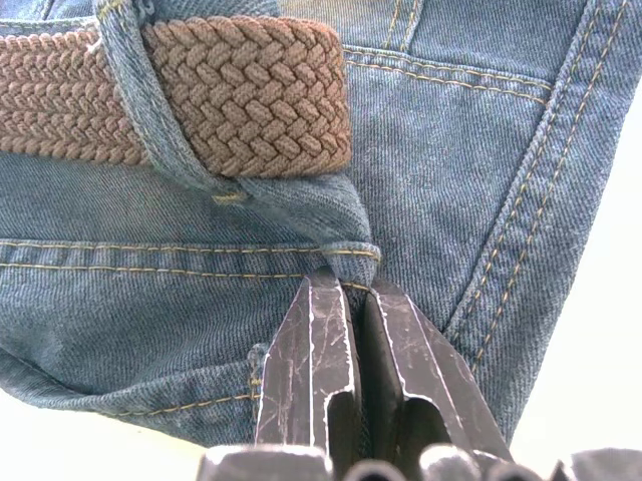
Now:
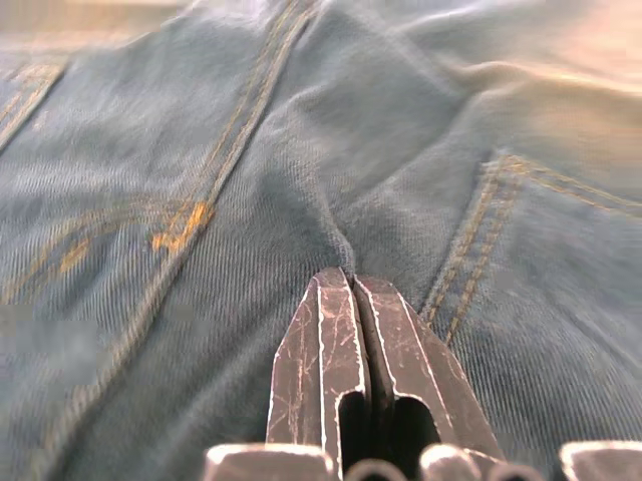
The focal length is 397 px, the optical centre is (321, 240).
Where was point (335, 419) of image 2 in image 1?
on the gripper
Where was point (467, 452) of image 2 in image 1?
on the gripper
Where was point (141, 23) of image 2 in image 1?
out of view
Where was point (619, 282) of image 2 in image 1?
out of view
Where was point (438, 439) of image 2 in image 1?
on the gripper
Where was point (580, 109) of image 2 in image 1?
out of view
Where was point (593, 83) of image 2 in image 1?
out of view
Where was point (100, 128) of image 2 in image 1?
out of view
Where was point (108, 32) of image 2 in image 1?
out of view
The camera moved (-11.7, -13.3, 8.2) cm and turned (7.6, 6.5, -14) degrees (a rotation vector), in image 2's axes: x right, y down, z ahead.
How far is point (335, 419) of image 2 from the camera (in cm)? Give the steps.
In image 1: it moves with the camera, so can't triangulate
Depth: about 5.3 cm
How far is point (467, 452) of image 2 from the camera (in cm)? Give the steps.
In image 1: it moves with the camera, so can't triangulate
Depth: about 5.1 cm
